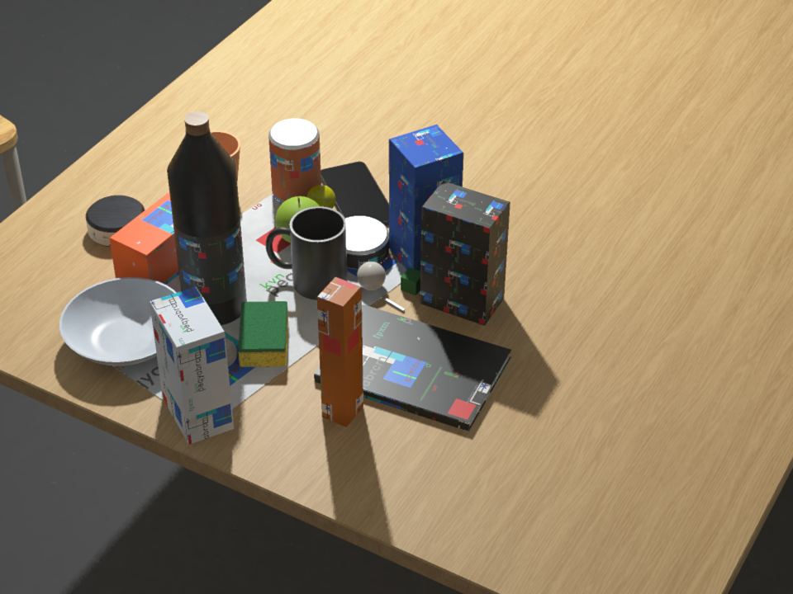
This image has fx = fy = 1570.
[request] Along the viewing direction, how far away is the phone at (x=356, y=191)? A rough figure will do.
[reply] 2.3 m.
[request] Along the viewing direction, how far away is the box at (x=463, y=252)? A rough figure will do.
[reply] 2.1 m.
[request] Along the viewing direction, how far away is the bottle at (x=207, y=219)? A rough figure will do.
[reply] 2.0 m.
